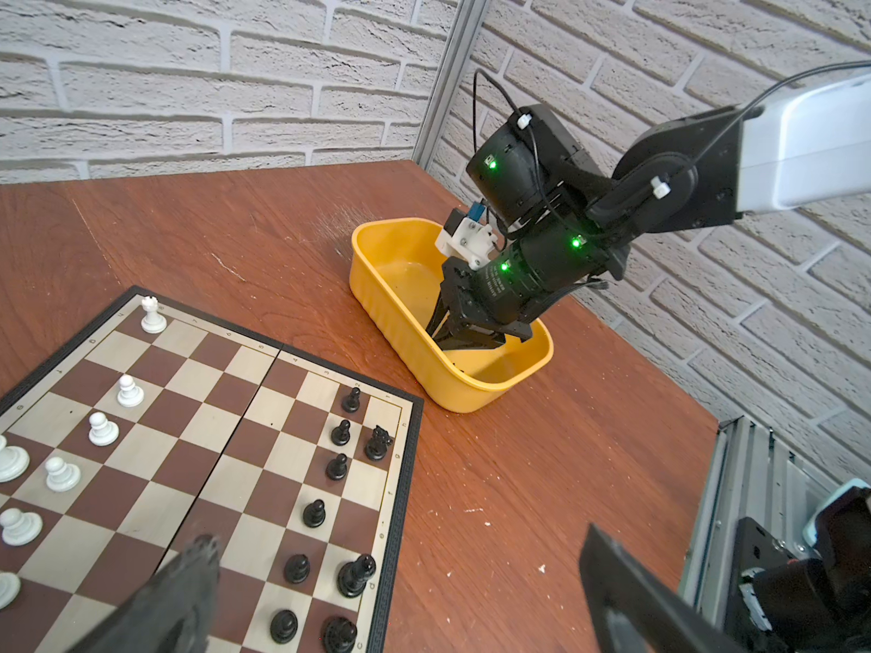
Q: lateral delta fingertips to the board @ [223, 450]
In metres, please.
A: Left: 0.132 m
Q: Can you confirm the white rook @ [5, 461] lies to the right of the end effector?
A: No
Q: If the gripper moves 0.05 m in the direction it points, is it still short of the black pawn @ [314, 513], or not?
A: Yes
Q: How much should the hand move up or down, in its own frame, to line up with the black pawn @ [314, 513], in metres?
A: Down: 0.127 m
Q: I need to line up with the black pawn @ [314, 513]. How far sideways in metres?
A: Left: 0.058 m
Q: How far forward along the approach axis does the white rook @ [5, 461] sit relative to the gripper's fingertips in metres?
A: Approx. 0.107 m
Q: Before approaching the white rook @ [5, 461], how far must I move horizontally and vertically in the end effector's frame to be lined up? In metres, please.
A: Left: 0.235 m; down: 0.070 m
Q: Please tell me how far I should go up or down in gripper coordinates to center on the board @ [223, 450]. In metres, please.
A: Down: 0.106 m
